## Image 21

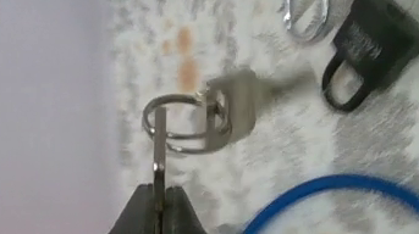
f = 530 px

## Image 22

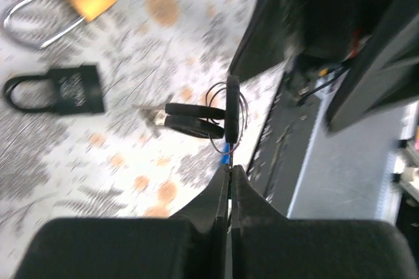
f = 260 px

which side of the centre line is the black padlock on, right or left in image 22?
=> Left
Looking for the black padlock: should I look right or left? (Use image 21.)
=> Right
